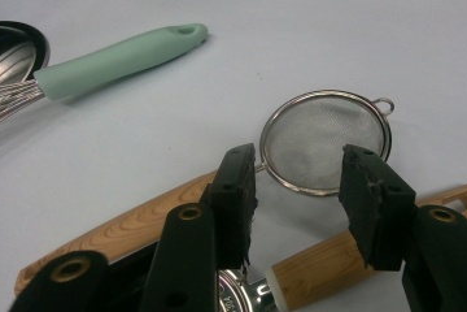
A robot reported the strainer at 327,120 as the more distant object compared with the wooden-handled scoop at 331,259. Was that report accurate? Yes
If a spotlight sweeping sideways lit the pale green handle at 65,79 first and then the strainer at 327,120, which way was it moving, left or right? Right
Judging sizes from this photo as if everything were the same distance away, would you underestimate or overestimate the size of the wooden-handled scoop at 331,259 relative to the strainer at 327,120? Overestimate
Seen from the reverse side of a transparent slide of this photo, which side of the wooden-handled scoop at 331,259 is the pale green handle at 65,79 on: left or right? Right
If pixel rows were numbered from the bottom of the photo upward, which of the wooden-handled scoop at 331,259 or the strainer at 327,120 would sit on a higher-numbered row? The strainer
